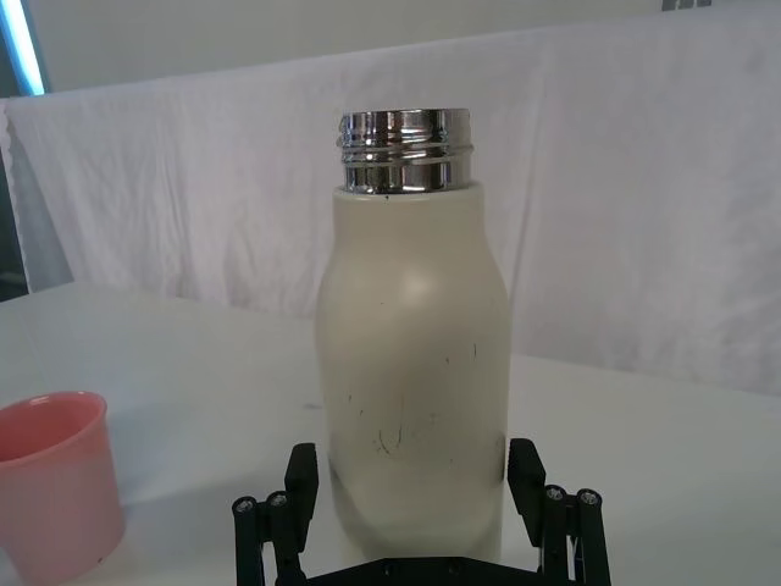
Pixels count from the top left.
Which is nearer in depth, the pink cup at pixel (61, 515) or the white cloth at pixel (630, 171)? The pink cup
